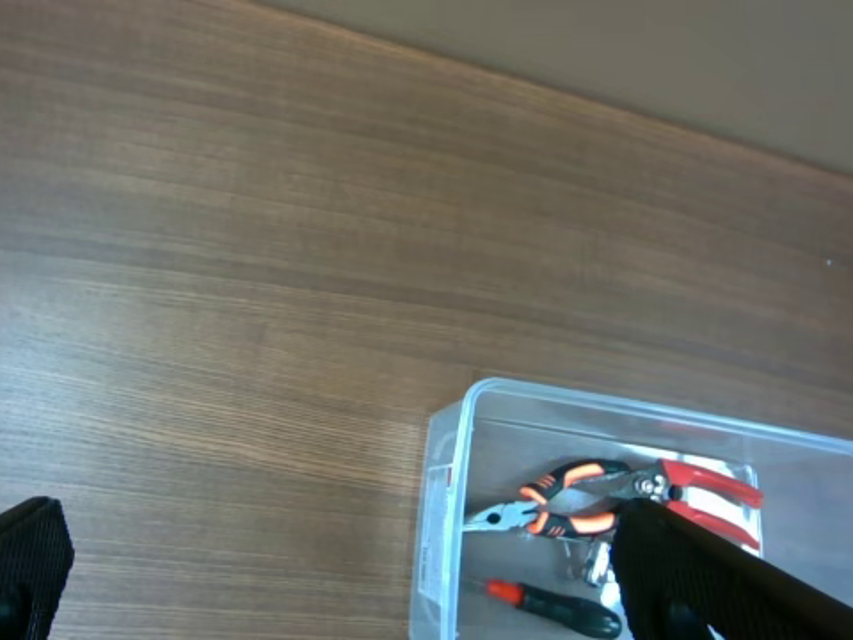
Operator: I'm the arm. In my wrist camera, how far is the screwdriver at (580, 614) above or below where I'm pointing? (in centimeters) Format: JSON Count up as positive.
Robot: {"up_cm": -29.0}
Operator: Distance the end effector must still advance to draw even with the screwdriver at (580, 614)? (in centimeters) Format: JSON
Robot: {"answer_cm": 20.1}
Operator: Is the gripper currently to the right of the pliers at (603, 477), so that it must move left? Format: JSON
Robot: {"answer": false}
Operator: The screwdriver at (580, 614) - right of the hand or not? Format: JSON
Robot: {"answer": true}
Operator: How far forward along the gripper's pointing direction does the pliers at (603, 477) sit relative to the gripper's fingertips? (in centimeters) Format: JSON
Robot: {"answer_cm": 26.5}
